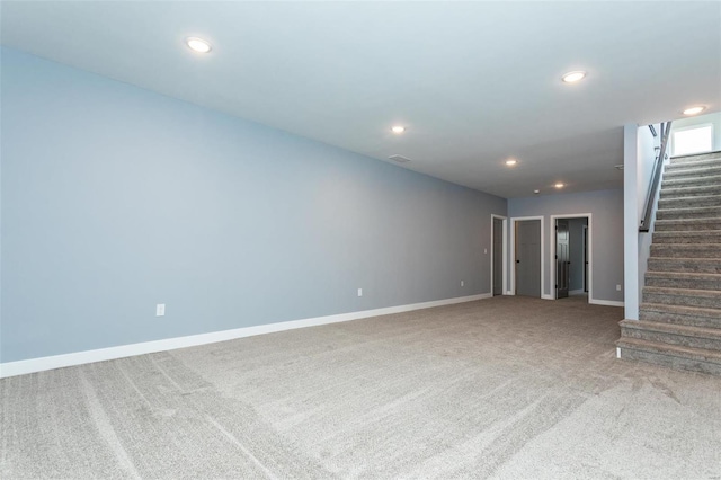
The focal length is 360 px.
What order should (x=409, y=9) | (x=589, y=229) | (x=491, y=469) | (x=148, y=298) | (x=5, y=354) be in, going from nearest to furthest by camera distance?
(x=491, y=469), (x=409, y=9), (x=5, y=354), (x=148, y=298), (x=589, y=229)

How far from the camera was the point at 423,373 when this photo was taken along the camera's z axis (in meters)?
3.12

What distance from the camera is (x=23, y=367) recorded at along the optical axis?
2.93 m

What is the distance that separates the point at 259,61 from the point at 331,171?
2.41 metres

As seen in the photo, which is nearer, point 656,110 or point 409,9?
point 409,9

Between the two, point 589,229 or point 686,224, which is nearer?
point 686,224

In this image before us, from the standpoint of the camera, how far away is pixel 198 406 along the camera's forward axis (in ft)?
7.89

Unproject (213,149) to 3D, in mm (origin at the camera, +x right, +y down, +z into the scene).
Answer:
(-1677, -1034, 4117)

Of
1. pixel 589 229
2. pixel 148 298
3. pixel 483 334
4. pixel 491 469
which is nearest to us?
pixel 491 469

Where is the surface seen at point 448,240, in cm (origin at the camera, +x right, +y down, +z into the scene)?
(185, 1, 756)

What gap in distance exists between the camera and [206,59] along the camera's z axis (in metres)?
3.00

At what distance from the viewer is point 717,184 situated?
524 centimetres

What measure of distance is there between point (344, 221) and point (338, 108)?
6.27 ft

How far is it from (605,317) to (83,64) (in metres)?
7.82

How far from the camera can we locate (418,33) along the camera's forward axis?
2.59 meters

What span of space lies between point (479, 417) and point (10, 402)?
308cm

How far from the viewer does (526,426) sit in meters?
2.18

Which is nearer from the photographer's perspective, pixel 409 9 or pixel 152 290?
pixel 409 9

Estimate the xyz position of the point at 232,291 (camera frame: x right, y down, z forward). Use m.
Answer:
(-1.50, 0.60, 4.23)

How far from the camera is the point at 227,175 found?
4219 millimetres

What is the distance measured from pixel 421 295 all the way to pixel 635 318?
3432 millimetres

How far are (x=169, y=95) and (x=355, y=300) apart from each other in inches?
143

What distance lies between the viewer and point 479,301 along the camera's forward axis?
7992mm
